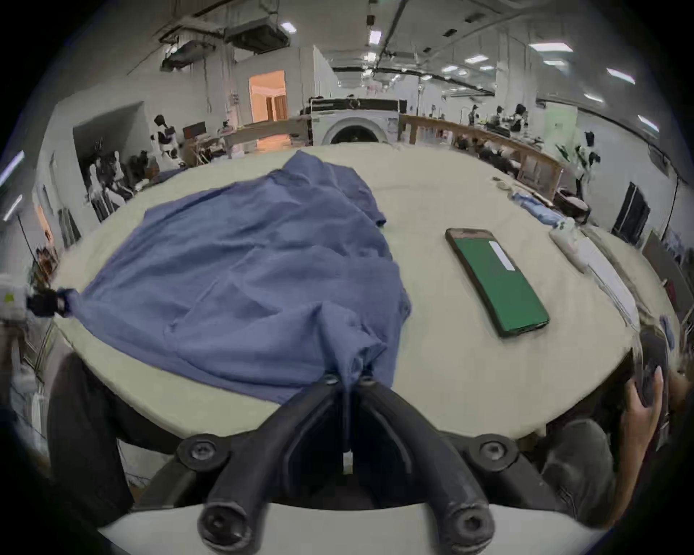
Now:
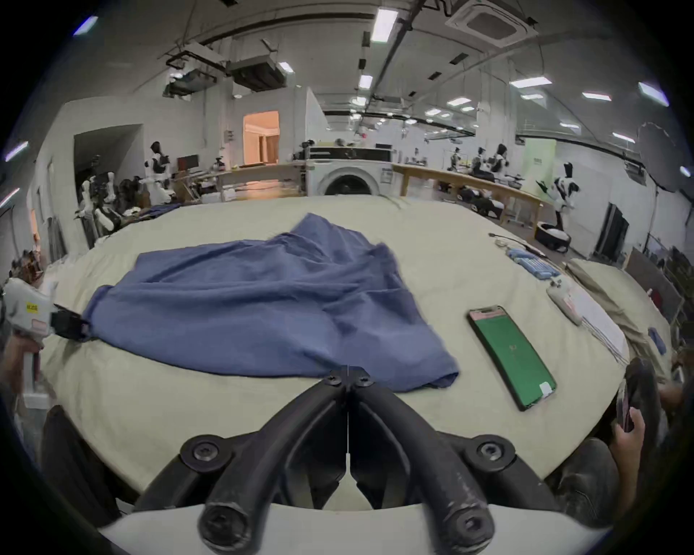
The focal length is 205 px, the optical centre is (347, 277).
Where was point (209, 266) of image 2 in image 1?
[205, 204]
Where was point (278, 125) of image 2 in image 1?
[284, 85]
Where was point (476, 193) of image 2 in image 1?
[494, 152]
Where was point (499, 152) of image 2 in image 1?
[518, 112]
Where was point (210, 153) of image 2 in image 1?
[216, 118]
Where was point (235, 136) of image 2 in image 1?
[240, 99]
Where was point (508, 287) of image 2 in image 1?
[503, 221]
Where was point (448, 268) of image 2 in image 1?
[437, 197]
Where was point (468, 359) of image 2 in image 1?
[440, 272]
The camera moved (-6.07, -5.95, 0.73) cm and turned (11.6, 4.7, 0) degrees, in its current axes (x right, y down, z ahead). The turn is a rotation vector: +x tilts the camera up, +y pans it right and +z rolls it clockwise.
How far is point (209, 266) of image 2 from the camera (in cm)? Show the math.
In image 1: (205, 204)
Lens distortion: too large to triangulate
Depth ≈ 33.0 cm
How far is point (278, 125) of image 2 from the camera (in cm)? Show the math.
In image 1: (284, 85)
Lens distortion: too large to triangulate
Depth ≈ 474.5 cm
